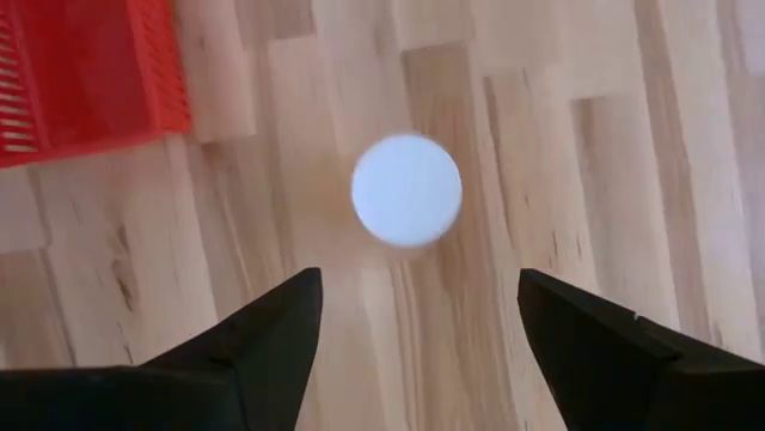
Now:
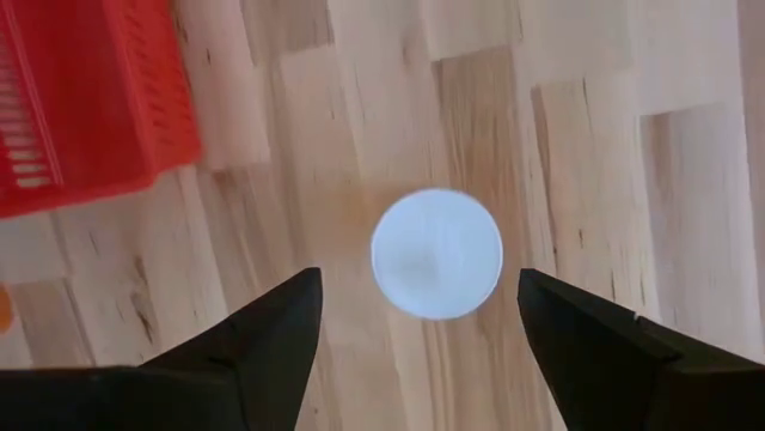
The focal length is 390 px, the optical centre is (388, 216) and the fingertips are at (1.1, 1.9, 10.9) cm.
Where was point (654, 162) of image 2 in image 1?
[583, 137]
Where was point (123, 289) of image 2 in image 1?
[104, 256]
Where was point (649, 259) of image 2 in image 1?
[583, 220]
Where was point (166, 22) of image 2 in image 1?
[165, 6]
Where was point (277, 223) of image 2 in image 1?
[261, 191]
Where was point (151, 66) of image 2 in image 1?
[153, 38]
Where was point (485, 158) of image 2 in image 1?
[446, 135]
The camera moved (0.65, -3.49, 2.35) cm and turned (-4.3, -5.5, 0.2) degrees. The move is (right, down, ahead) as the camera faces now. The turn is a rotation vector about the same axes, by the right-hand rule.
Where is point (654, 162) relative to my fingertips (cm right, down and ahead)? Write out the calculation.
Same point in image 1: (583, 137)
Lens distortion: small
Without the rotation = (583, 137) rotated by (4.3, 5.5, -0.2) degrees = (636, 100)
Disparity in y = 100 - 162 = -62 px
Pixels from centre = 100 - 216 = -116 px
Depth = (focal length * move down - pixels from centre * move ahead) / disparity = (390 * (-3.49) - (-116) * 2.35) / (-62) = (-1361.1 - (-272.6)) / (-62) = -1088.5 / (-62) = 17.6 cm
Right of the camera ≈ 12.2 cm
Down from the camera ≈ -2.5 cm
Offset = (right, down, depth) - fingertips = (12.2, -2.5, 17.6) - (1.1, 1.9, 10.9) = (11.1, -4.4, 6.7) cm
Would closing now pinch that exact spot? no
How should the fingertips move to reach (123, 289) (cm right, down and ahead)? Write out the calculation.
Same point in image 1: (104, 256)
Lens distortion: small
Without the rotation = (104, 256) rotated by (4.3, 5.5, -0.2) degrees = (159, 226)
Disparity in y = 226 - 289 = -63 px
Pixels from centre = 226 - 216 = 10 px
Depth = (focal length * move down - pixels from centre * move ahead) / disparity = (390 * (-3.49) - 10 * 2.35) / (-63) = (-1361.1 - 23.5) / (-63) = -1384.6 / (-63) = 22.0 cm
Right of the camera ≈ -15.2 cm
Down from the camera ≈ 4.1 cm
Offset = (right, down, depth) - fingertips = (-15.2, 4.1, 22.0) - (1.1, 1.9, 10.9) = (-16.3, 2.2, 11.1) cm
Would closing now pinch that exact spot? no
